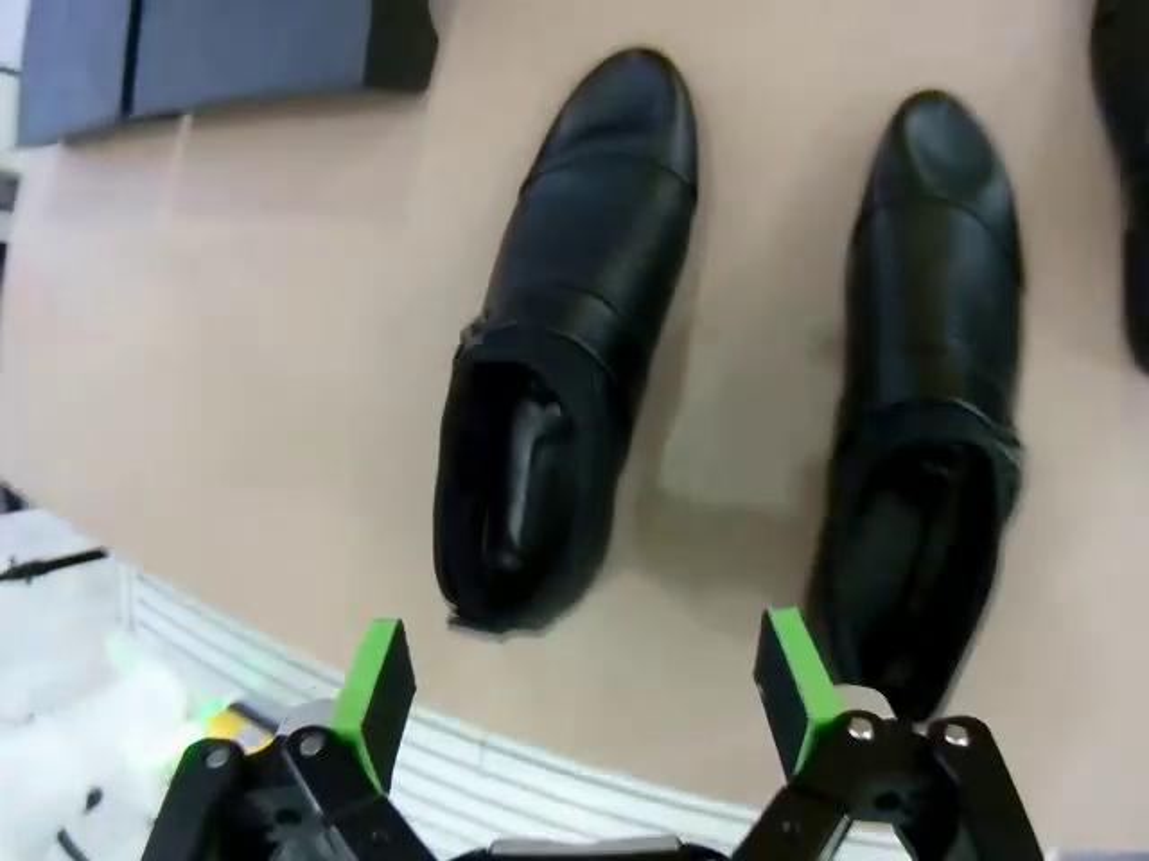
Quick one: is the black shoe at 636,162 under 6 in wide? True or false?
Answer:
True.
